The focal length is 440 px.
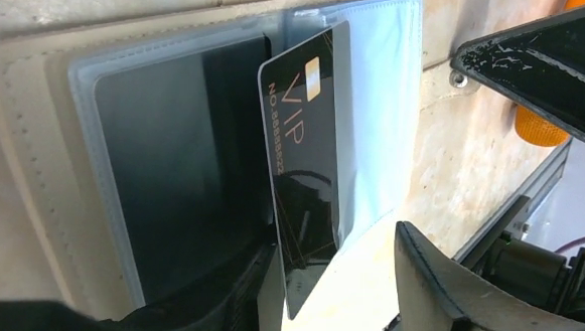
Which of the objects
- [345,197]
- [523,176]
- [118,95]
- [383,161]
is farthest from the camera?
[523,176]

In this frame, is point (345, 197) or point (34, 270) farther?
point (345, 197)

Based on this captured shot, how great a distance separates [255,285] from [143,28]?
6.3 cm

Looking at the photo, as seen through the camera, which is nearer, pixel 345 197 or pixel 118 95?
pixel 118 95

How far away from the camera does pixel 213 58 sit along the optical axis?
112 millimetres

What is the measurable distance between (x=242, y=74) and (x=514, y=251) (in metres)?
0.347

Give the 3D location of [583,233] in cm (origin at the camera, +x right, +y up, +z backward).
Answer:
(44.7, -10.5, -61.9)

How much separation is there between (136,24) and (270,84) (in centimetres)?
3.3

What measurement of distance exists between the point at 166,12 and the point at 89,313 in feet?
0.251

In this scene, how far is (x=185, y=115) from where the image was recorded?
0.110 meters

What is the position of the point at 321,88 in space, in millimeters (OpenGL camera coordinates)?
(9, 24, -133)

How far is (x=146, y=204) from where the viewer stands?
0.109 m

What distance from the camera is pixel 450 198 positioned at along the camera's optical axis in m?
0.290

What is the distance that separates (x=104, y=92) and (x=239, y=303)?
53mm

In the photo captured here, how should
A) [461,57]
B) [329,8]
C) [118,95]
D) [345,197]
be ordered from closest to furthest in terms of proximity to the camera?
[118,95] → [329,8] → [345,197] → [461,57]

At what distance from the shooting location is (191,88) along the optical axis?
0.109 m

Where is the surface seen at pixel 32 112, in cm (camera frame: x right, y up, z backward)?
(-5.2, 1.1, -9.3)

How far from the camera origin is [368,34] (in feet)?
0.503

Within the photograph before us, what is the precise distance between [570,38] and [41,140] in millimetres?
206

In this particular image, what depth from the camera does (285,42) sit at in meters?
0.130

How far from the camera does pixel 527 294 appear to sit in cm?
35.2

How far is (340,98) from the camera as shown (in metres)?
0.146

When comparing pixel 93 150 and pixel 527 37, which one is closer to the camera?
pixel 93 150
